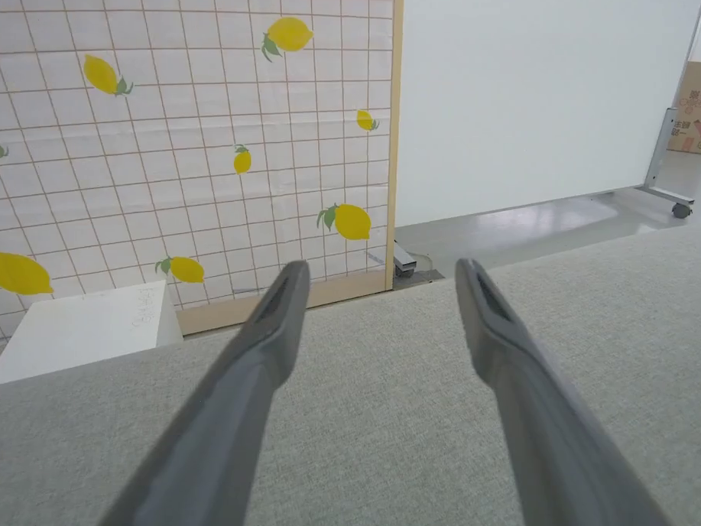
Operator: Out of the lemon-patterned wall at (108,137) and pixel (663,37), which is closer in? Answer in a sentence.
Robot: The lemon-patterned wall at (108,137) and pixel (663,37) differ in depth, and the closer of them is the lemon-patterned wall at (108,137).
